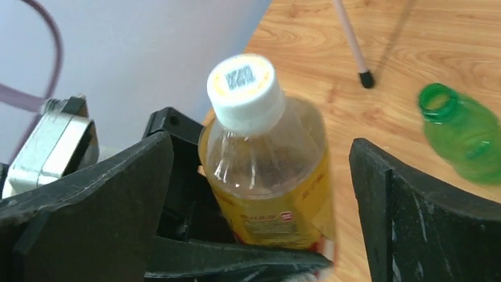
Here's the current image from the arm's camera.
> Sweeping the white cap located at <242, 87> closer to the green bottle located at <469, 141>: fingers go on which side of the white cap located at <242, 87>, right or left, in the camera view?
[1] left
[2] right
[1] left
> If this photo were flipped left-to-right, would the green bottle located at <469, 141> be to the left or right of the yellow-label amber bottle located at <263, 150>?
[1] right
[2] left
[2] left
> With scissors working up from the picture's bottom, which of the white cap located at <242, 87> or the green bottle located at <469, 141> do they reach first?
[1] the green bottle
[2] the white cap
[1] the green bottle
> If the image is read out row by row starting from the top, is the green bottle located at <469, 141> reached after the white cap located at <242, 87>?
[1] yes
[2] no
[1] yes
